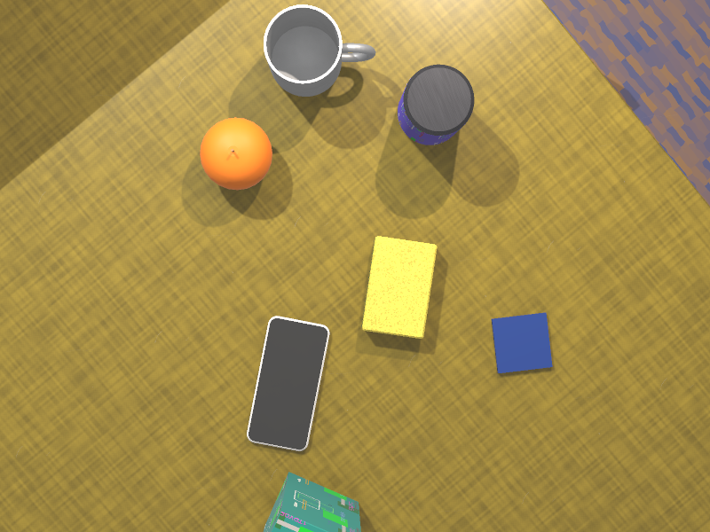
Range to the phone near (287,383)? 117.3cm
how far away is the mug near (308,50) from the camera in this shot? 117.0cm
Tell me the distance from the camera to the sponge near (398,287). 115.2cm
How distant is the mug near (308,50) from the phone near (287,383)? 37.9cm
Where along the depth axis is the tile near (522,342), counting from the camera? 117.9cm
